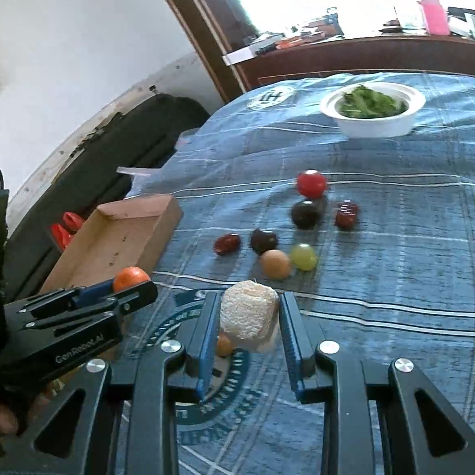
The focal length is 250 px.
Horizontal move in the image needed to bring the tan round fruit at (276, 267) to the blue cloth at (456, 271): right.
Left/right direction to push the green grape to the blue cloth at (456, 271): right.
